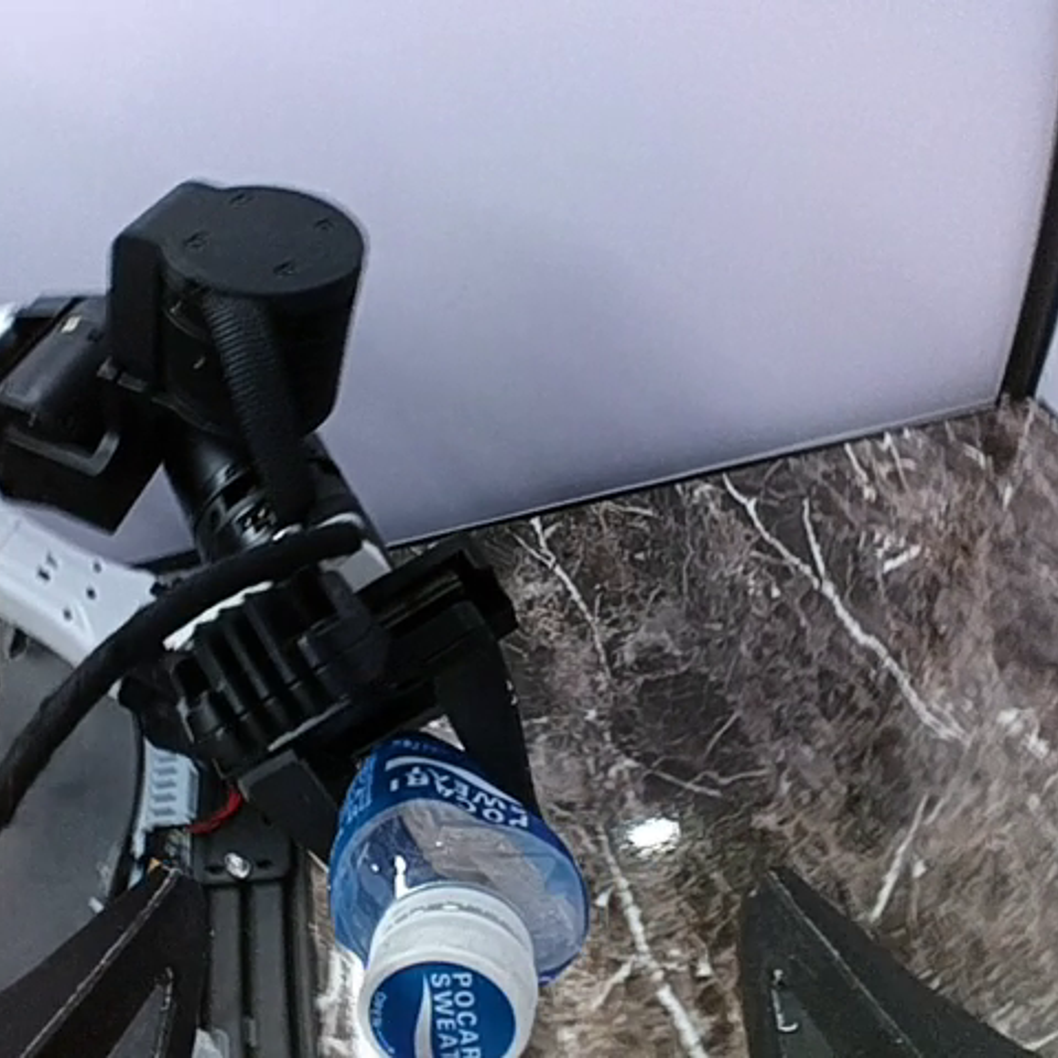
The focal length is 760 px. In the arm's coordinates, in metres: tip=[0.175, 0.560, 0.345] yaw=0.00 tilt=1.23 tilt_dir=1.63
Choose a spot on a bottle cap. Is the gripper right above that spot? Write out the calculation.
Bottle cap: at (452, 975)
Spot straight below the gripper: (499, 950)
Gap right in the picture ≈ -0.008 m
Gap up in the picture ≈ -0.005 m
Picture right, in the arm's axes = (cos(yaw), sin(yaw)) = (cos(0.00), sin(0.00)) = (1.000, 0.000)
Picture up, in the arm's axes = (-sin(yaw), cos(yaw)) = (0.000, 1.000)
Move = gap right * picture right + gap up * picture up = -0.008 * (1.000, 0.000) + (-0.005) * (0.000, 1.000) = (-0.008, -0.005) m
Goal = tip + move = (0.175, 0.560) + (-0.008, -0.005) = (0.167, 0.555) m
Distance to move = sqrt((-0.008)^2 + (-0.005)^2) = 0.009 m
Lined up (within 0.02 m)? 0.009 < 0.02, so yes
